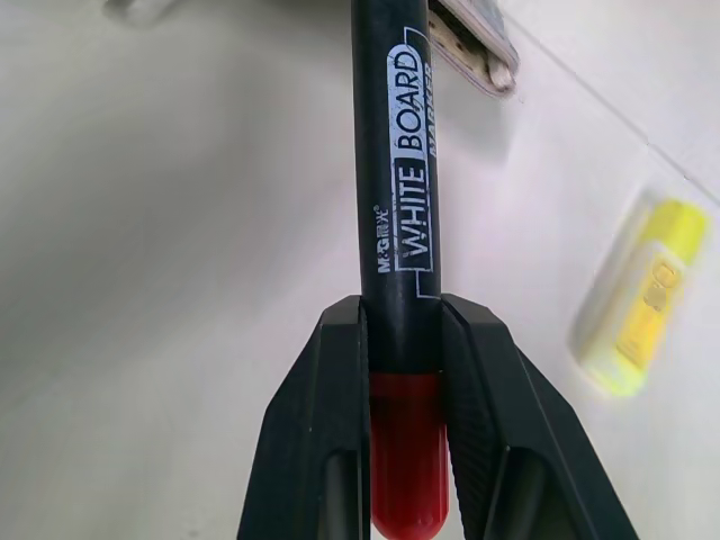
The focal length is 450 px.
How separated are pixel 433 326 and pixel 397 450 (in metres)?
0.03

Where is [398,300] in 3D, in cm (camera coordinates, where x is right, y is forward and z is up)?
(0.9, 8.7, -0.6)

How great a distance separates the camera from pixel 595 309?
0.711ft

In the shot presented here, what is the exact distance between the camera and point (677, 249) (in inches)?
9.28

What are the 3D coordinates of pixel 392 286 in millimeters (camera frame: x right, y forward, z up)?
(7, 88, -3)

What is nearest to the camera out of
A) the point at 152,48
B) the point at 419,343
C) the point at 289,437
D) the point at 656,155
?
the point at 289,437

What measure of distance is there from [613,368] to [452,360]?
0.529 ft

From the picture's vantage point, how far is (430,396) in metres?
0.09

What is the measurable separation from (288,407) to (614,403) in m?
0.20

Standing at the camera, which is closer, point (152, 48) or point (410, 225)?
point (410, 225)

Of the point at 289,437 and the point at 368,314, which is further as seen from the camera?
the point at 368,314

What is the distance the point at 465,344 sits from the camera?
75 mm

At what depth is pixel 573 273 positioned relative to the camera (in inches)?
8.91

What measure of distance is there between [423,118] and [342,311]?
0.04 m

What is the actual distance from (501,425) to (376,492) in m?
0.04

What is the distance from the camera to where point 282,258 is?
0.17 meters

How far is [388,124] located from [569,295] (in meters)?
0.17

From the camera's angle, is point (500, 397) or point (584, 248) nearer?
point (500, 397)

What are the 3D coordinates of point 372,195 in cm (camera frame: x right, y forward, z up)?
(0.4, 9.1, 1.5)

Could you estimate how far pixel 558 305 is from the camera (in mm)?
218

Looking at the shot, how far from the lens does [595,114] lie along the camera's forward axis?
27.3cm

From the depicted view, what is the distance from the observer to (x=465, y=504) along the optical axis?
0.240 feet

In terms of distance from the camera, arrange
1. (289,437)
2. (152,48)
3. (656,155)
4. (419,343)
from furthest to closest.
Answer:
(656,155), (152,48), (419,343), (289,437)
